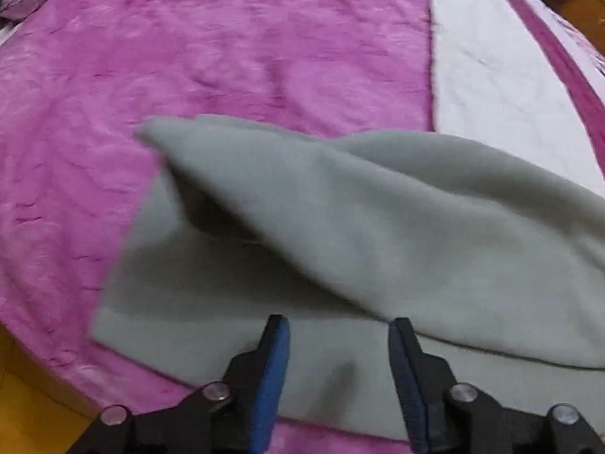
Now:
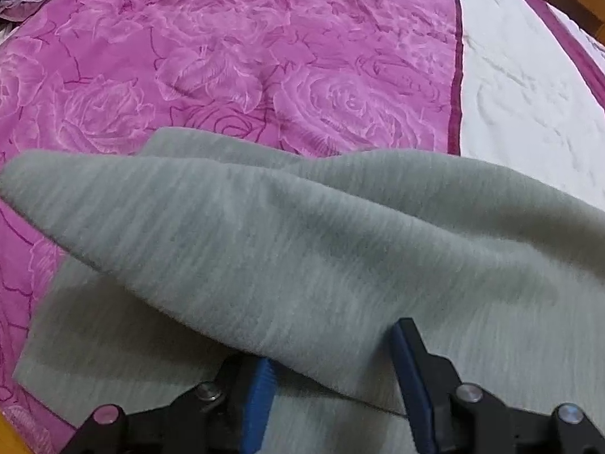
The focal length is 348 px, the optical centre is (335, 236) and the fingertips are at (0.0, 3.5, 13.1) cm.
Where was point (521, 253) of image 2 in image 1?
[496, 210]
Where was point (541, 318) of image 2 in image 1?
[513, 262]
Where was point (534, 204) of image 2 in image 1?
[507, 173]
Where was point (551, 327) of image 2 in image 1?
[522, 270]
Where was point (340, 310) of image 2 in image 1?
[362, 248]
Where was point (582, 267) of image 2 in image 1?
[543, 222]
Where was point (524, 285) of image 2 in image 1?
[499, 236]
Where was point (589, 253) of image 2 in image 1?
[551, 211]
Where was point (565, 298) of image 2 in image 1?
[531, 246]
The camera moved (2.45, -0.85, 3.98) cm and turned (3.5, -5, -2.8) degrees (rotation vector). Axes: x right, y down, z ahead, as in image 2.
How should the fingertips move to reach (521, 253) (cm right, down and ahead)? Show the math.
Match in image 1: (496, 210)
Lens distortion: too large to triangulate
Estimated depth ~ 15.1 cm
Right of the camera ~ 9.0 cm
Down from the camera ~ 0.8 cm
From the fingertips = (right, down, depth) - fingertips = (9.0, 0.8, 15.1) - (0.0, 3.5, 13.1) = (9.0, -2.7, 2.0) cm
Between the fingers? no
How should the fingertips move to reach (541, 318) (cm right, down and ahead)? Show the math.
Match in image 1: (513, 262)
Lens distortion: too large to triangulate
Estimated depth ~ 14.6 cm
Right of the camera ~ 10.1 cm
Down from the camera ~ 4.0 cm
From the fingertips = (right, down, depth) - fingertips = (10.1, 4.0, 14.6) - (0.0, 3.5, 13.1) = (10.1, 0.5, 1.5) cm
Between the fingers? no
